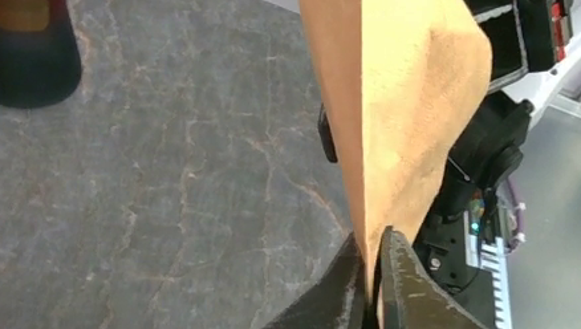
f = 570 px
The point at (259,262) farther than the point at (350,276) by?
14.4 in

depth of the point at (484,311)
19.4 in

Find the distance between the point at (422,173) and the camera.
5.1 in

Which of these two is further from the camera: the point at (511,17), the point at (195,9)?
The point at (195,9)

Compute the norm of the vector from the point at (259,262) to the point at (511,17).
13.0 in

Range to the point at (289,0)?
29.0 in

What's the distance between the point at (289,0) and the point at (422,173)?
25.3 in

